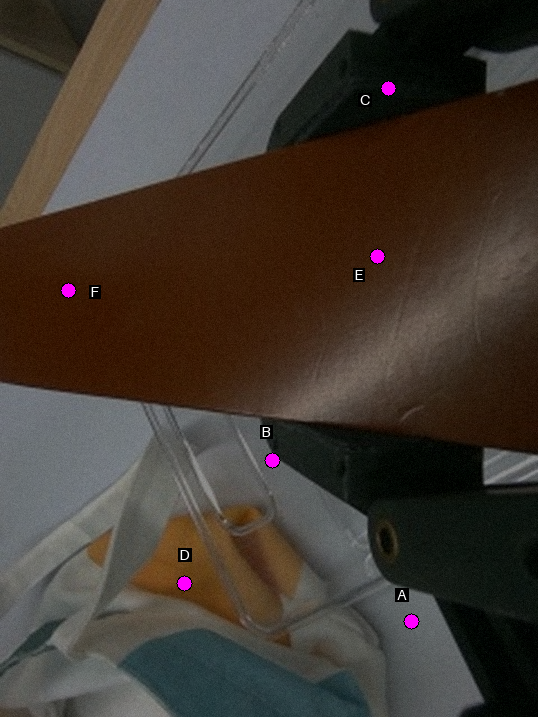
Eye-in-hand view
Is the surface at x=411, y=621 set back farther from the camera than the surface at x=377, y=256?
yes
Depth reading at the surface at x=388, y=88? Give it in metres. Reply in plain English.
Depth: 0.069 m.
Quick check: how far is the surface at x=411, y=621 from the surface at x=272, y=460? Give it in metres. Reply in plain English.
approx 0.094 m
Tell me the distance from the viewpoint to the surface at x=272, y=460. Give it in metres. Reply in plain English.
It's 0.254 m away.
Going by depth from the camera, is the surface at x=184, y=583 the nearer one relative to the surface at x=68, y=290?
no
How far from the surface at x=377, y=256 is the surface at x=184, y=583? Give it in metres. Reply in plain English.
They're about 0.229 m apart.
